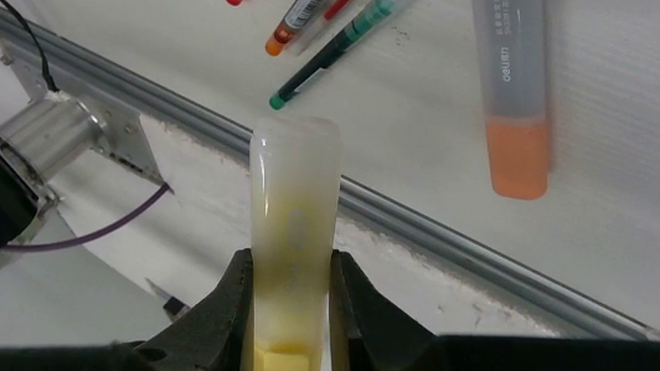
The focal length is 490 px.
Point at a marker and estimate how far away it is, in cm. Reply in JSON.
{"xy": [511, 50], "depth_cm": 18.2}
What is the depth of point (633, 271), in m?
0.228
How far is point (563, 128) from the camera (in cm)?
19.7
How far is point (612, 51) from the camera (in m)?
0.166
